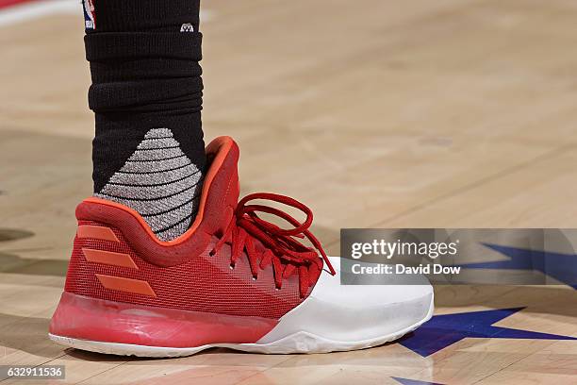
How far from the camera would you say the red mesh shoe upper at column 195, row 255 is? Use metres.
Roughly 1.53 m
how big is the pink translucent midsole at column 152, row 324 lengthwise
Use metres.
Roughly 0.18 m
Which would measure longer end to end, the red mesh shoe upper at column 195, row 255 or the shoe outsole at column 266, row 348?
The shoe outsole
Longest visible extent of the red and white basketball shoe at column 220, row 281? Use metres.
Roughly 0.31 m
